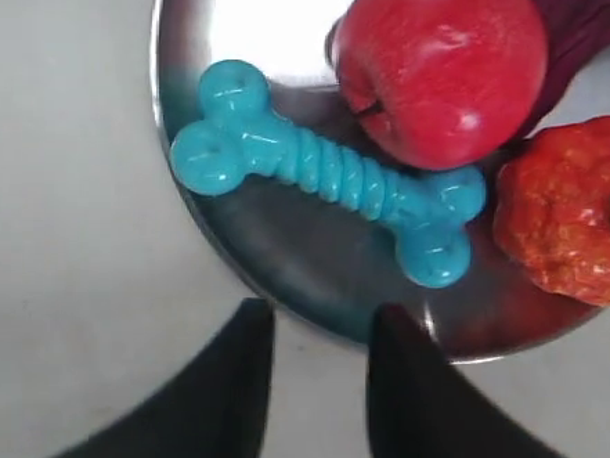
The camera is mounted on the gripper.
### How far off is the apple near (441, 57) from whoever took this picture?
[A] 239 mm [B] 156 mm
A

### what's the gap in depth from the spot at (228, 359) to the turquoise bone near (331, 170)
[A] 356 mm [B] 103 mm [C] 55 mm [D] 191 mm
D

### I'd like the distance from the camera to the spot at (545, 363).
[A] 149 mm [B] 227 mm [C] 348 mm
C

### Measure how far the turquoise bone near (331, 170) and the spot at (545, 363) are from each other.
[A] 155 mm [B] 86 mm [C] 26 mm [D] 47 mm
A

### Out of the orange mandarin-like toy near (594, 209) and the spot at (451, 317), which one is the farther away?
[A] the orange mandarin-like toy near (594, 209) [B] the spot at (451, 317)
B

### What's the distance from my viewpoint to the spot at (239, 235)?
[A] 1752 mm [B] 547 mm [C] 306 mm [D] 979 mm
C

### Estimate the camera's range to the spot at (121, 313).
[A] 305 mm [B] 1234 mm [C] 2482 mm [D] 614 mm
A

